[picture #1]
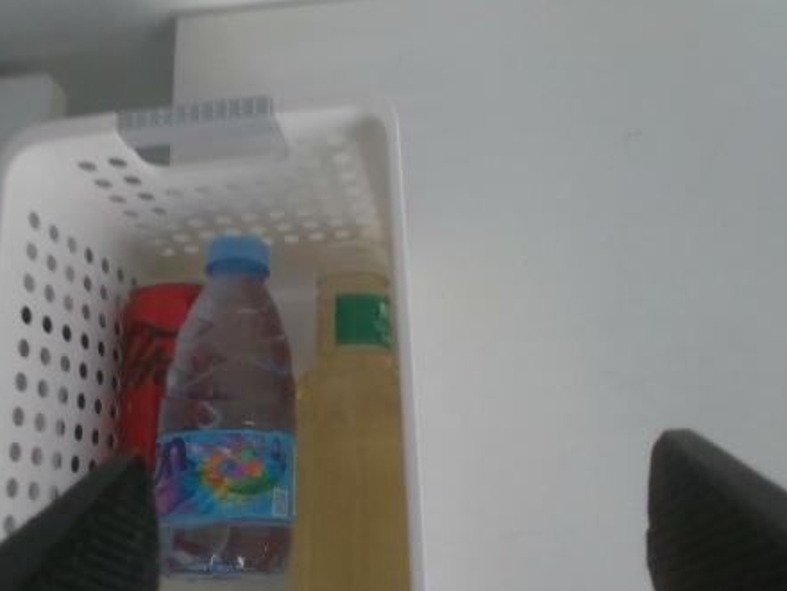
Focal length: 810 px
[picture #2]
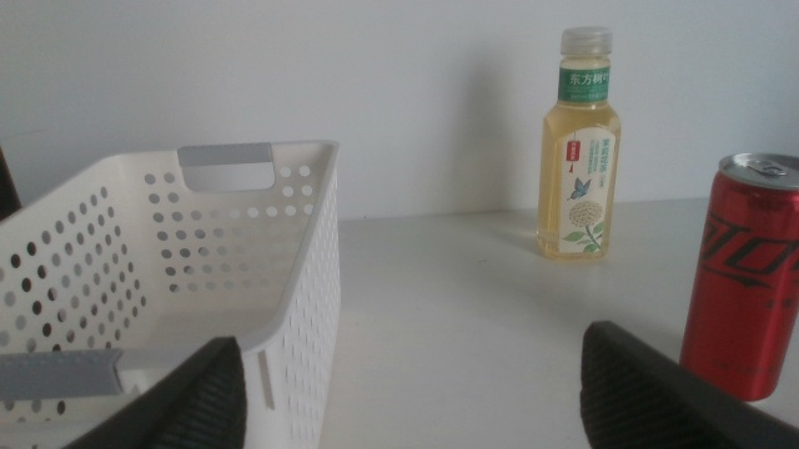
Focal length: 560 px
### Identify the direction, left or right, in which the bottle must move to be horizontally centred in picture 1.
Right

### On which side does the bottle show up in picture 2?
Right

